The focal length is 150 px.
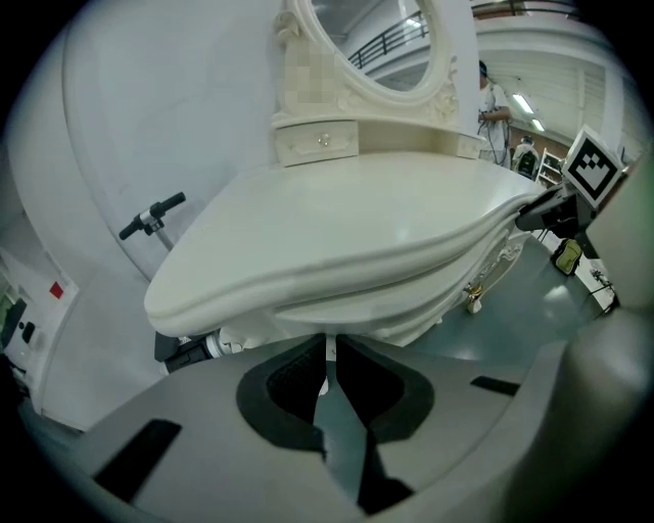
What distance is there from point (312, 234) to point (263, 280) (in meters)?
0.039

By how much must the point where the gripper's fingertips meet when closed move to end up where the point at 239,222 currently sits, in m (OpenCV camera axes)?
(-0.089, -0.086, 0.015)

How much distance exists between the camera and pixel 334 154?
0.936ft

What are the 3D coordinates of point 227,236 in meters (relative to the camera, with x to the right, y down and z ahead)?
(-0.087, -0.019, 0.117)

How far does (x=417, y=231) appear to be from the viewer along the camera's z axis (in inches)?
3.31

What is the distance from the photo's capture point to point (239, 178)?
11.18 inches

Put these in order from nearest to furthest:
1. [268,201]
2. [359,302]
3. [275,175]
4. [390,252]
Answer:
[390,252] < [359,302] < [268,201] < [275,175]

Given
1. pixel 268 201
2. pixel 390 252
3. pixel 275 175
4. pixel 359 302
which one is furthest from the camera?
pixel 275 175

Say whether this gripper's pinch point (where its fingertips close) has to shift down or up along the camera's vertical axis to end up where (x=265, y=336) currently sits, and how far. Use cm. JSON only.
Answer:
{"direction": "down", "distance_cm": 2.2}

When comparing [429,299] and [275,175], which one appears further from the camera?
[275,175]

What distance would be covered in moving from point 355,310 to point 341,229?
0.052m

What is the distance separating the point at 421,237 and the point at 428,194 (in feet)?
0.271

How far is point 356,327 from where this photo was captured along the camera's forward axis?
0.097m

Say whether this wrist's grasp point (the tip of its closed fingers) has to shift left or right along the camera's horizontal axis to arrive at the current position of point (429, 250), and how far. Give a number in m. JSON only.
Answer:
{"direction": "right", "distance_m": 0.048}

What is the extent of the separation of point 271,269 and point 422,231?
0.289 feet

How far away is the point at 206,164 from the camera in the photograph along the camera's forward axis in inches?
12.01

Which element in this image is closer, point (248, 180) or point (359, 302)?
point (359, 302)

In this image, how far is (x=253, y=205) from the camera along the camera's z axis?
142mm

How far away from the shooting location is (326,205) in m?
0.125

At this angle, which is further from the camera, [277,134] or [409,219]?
[277,134]

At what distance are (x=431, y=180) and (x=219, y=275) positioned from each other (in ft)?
0.747

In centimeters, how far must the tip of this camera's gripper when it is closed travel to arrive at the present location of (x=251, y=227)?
10.7

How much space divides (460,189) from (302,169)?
0.235 m

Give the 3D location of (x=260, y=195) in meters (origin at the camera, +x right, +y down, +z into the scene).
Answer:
(-0.078, -0.071, 0.157)

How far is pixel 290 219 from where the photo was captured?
11.8 centimetres

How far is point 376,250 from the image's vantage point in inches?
3.00

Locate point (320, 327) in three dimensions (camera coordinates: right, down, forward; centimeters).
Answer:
(-0.6, 4.6, 9.7)
